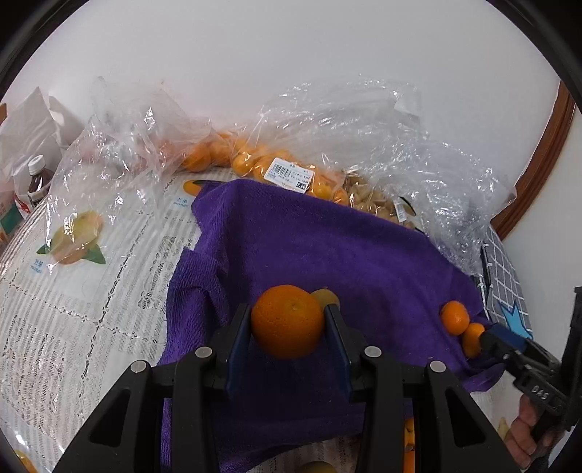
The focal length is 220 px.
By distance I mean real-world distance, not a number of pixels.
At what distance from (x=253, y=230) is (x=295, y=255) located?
0.149ft

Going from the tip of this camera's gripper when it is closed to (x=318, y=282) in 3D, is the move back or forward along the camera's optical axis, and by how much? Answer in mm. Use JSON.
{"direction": "forward", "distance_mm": 64}

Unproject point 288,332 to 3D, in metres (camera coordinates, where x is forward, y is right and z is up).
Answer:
(0.101, 0.001, -0.038)

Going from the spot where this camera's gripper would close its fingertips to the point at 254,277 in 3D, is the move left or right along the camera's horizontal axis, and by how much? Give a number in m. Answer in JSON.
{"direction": "left", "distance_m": 0.026}

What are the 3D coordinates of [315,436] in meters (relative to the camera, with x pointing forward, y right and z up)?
(0.082, 0.014, -0.090)

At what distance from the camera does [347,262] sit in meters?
0.228

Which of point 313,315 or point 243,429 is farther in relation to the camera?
point 313,315

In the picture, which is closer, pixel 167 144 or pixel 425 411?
pixel 425 411

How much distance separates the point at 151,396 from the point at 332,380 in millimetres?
118

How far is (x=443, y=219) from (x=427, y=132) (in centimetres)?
17.7

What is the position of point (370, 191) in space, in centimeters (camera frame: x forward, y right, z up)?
(30.4, 12.1, 8.8)

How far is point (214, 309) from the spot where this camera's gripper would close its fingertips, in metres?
0.043

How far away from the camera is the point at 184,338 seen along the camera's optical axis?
0.322 feet

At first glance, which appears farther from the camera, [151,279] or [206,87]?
[206,87]

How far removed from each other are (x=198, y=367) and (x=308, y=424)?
6.2cm

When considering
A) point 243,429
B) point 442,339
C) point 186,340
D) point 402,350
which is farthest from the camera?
point 442,339

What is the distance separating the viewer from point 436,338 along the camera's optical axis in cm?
18.8

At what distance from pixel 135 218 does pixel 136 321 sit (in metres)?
0.108

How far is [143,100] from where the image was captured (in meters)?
0.130

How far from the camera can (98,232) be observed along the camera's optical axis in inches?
5.95

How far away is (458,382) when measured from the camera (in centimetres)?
5.2

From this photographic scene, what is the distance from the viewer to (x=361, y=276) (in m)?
0.219

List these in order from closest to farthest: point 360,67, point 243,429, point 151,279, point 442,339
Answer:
point 243,429
point 151,279
point 442,339
point 360,67

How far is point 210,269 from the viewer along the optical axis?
119 millimetres

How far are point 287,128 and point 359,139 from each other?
113 mm

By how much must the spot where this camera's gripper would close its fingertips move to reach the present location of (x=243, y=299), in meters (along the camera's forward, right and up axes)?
(0.027, -0.032, 0.000)

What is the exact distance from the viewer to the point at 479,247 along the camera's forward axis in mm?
272
